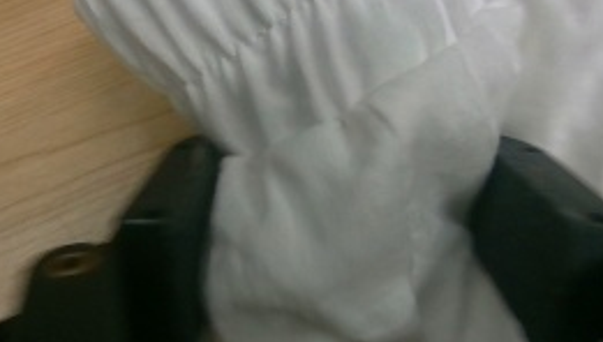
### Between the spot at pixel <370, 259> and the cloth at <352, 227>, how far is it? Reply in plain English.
Straight line: 0.6 cm.

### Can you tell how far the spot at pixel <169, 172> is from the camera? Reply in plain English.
8.6 cm.

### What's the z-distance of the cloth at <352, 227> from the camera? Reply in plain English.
I'd estimate 8.8 cm.

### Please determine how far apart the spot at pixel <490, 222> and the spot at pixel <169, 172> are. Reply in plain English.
roughly 5.9 cm

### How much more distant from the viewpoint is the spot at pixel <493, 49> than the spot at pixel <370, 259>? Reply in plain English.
2.5 cm more distance.

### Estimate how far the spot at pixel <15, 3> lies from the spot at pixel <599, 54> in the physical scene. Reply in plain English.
The distance is about 14.7 cm.

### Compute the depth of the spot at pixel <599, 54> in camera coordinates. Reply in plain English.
Depth: 11.7 cm.

